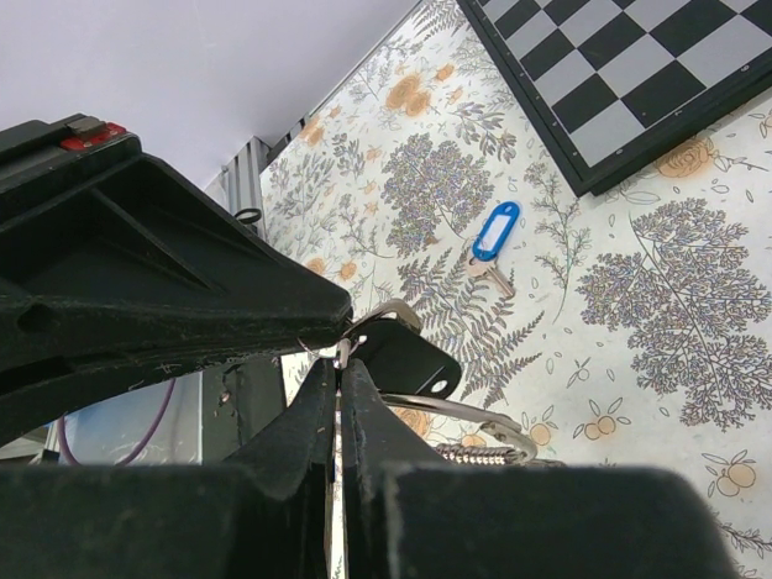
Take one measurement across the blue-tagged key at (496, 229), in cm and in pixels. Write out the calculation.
Actual size ≈ 4.7 cm
Edge pixels: (480, 259), (511, 203)
Size in pixels = √((511 - 480)² + (259 - 203)²) = 64 px
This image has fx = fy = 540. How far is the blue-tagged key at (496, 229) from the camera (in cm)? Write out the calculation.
Depth = focal length × actual size / size in pixels = 540 × 4.7 / 64 = 39.7 cm
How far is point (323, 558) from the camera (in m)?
0.06
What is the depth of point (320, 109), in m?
0.70
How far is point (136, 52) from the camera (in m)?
0.70
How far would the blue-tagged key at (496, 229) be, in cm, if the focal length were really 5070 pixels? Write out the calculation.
Depth = focal length × actual size / size in pixels = 5070 × 4.7 / 64 = 372.3 cm
